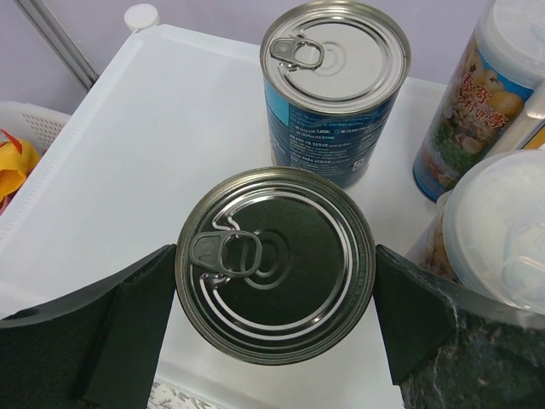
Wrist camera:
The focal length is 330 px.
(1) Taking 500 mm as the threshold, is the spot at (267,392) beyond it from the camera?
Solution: no
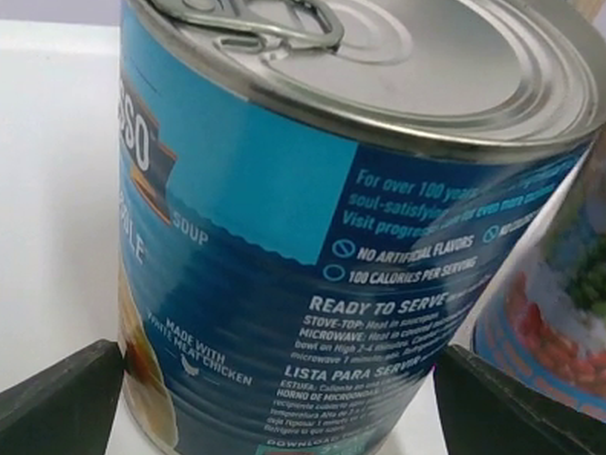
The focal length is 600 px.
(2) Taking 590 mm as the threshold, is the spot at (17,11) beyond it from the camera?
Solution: no
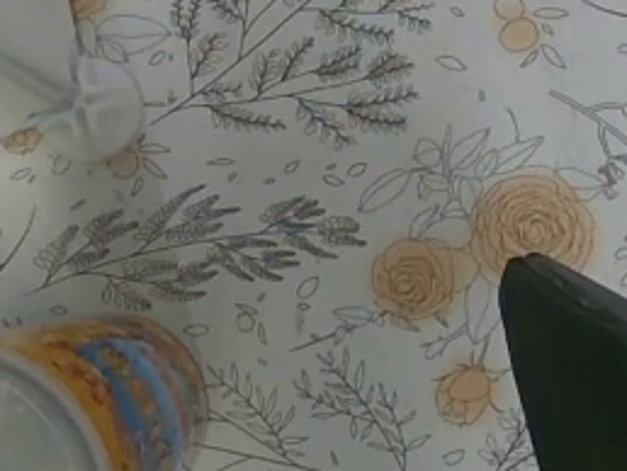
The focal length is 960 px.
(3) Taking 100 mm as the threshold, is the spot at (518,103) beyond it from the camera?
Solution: yes
